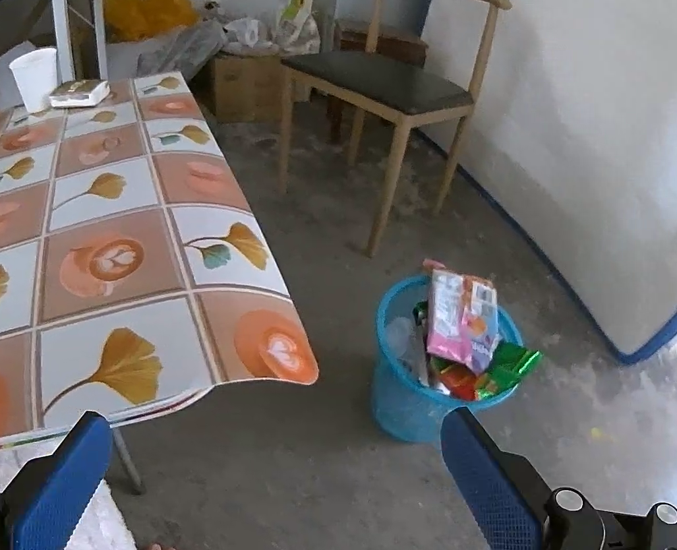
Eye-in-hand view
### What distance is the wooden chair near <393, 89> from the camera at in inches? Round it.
That's 32 in.

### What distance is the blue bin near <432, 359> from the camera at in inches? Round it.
That's 22 in.

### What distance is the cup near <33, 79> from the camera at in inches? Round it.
That's 15 in.

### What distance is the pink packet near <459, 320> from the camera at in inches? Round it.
That's 24 in.

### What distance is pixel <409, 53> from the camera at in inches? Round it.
That's 47 in.

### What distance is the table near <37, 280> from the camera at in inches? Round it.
That's 8 in.

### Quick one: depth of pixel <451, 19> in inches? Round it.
53 in, roughly.

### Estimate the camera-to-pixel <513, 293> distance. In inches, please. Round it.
Its depth is about 40 in.

